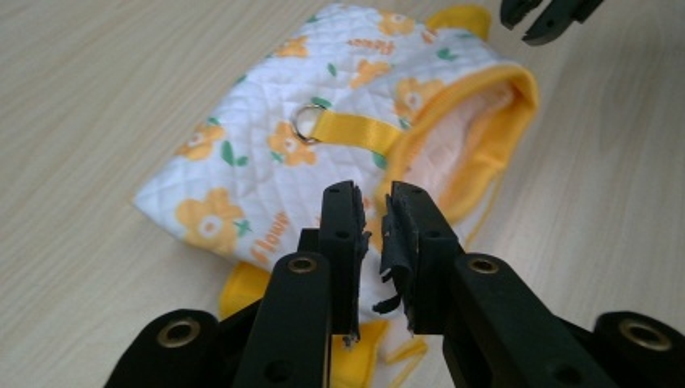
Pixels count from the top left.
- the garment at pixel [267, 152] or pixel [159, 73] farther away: Pixel [159, 73].
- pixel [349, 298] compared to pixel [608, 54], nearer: Pixel [349, 298].
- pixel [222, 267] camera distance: 18.5 centimeters.
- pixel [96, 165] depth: 20.8 centimeters.
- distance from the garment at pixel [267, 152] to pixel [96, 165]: 11.1 centimeters.
